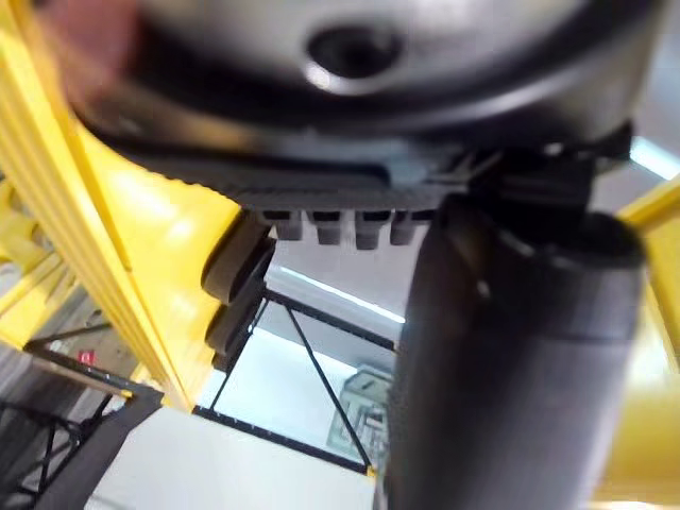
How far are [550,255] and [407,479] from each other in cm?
5.0

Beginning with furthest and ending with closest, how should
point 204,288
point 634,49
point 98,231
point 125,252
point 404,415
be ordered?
point 204,288
point 125,252
point 98,231
point 404,415
point 634,49

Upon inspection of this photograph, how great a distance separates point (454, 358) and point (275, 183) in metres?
0.05

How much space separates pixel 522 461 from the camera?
48 mm

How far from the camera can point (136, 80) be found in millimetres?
45

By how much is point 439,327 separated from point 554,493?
0.102ft

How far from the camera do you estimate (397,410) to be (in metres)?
0.06

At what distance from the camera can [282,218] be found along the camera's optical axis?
108 millimetres

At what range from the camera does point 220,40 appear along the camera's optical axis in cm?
4.1

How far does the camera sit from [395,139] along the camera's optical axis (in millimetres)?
48

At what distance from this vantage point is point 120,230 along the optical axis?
8.91 inches

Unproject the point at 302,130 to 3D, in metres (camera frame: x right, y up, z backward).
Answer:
(-0.008, 0.022, -0.048)

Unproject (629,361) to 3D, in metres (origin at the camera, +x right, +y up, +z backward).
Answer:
(0.039, -0.013, -0.045)

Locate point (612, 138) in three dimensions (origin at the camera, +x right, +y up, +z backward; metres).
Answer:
(0.038, 0.020, -0.047)

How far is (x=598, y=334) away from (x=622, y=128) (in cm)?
3.0

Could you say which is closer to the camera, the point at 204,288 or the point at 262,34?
the point at 262,34

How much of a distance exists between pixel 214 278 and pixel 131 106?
0.43 m

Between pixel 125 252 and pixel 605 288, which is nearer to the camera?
pixel 605 288

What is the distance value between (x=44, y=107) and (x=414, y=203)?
0.16 meters

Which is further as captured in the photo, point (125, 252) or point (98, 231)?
point (125, 252)

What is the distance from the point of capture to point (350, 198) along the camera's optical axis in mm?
69

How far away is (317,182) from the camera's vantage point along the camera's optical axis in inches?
2.39

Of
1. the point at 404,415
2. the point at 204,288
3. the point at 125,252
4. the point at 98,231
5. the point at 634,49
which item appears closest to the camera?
the point at 634,49
